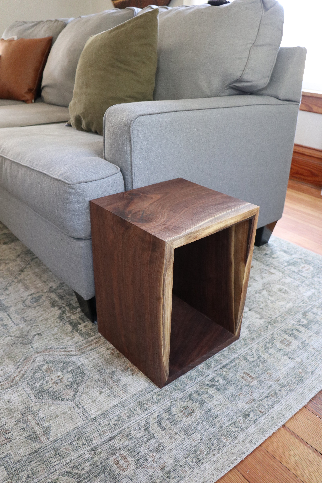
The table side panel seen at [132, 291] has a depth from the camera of one hundred sixty-seven centimetres.
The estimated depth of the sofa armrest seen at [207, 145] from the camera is two hundred four centimetres.
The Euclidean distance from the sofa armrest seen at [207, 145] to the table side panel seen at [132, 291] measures seventy-one centimetres.
